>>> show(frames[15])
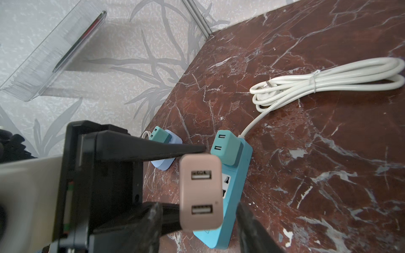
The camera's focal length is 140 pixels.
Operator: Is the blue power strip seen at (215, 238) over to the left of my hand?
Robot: no
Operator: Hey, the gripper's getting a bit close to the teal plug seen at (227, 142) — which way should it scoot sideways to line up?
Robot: right
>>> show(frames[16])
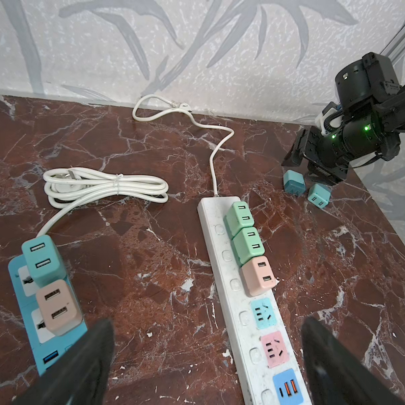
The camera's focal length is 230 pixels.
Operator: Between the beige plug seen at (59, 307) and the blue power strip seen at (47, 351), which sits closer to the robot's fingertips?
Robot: the beige plug
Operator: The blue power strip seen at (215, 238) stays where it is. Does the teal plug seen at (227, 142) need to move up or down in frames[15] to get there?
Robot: down
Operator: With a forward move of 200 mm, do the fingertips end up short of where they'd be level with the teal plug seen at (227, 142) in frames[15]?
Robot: no
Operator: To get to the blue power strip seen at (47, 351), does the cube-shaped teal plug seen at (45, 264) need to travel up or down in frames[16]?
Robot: down
